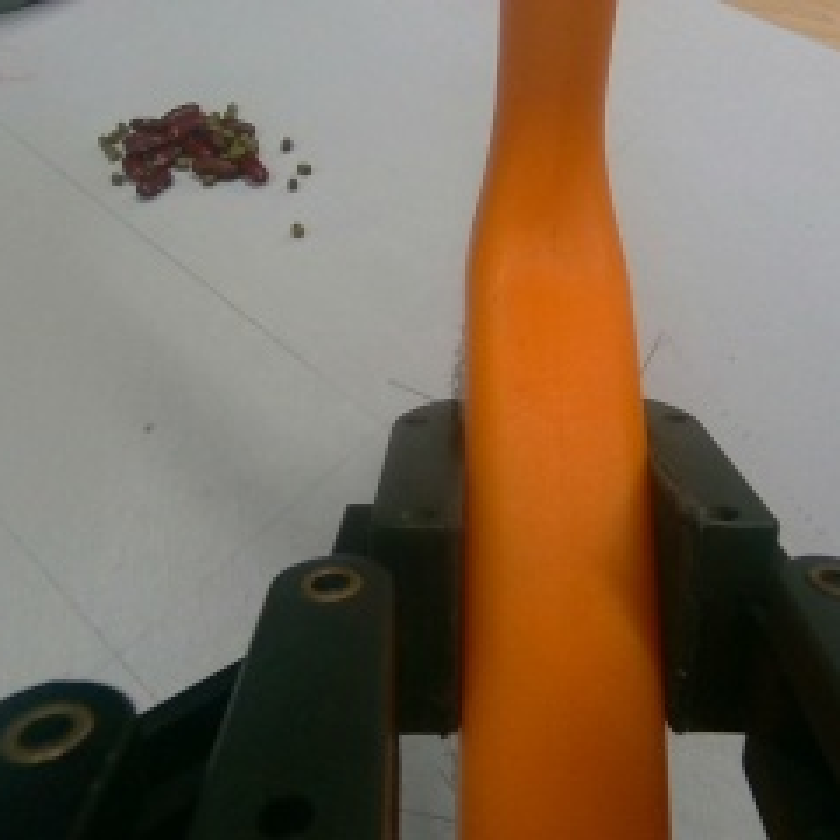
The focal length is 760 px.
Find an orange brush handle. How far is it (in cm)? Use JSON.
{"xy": [561, 694], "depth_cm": 7.8}
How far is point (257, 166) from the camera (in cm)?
28.7
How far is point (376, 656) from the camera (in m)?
0.06
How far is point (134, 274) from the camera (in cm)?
25.8
